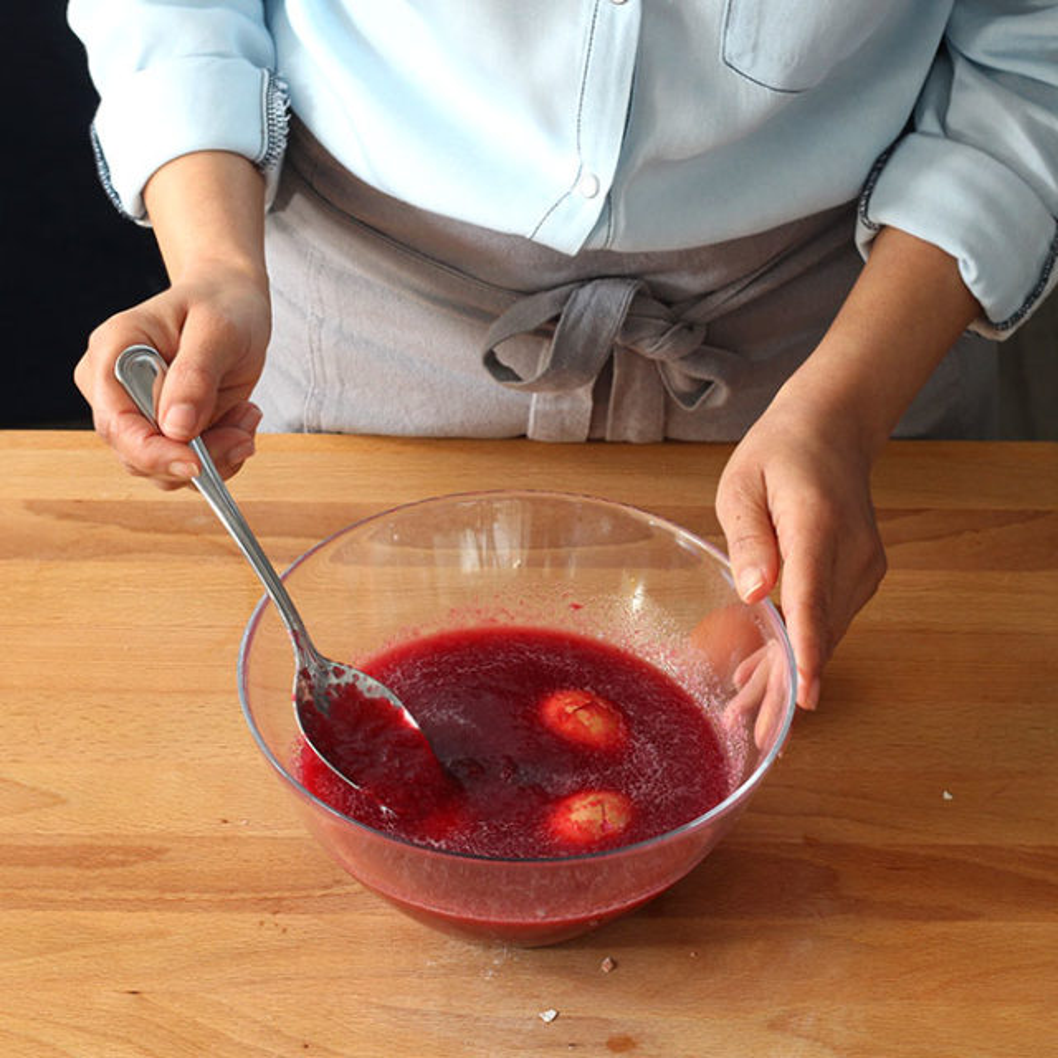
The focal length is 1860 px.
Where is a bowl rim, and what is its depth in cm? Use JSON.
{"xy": [529, 860], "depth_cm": 67.9}
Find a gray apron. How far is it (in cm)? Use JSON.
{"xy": [552, 326], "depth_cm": 105.1}
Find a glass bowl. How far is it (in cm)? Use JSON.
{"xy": [541, 590], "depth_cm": 89.9}
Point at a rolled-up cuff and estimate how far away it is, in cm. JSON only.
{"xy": [187, 123], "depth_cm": 95.8}
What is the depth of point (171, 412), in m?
0.81
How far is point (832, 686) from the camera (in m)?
0.89
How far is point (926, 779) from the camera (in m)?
0.84
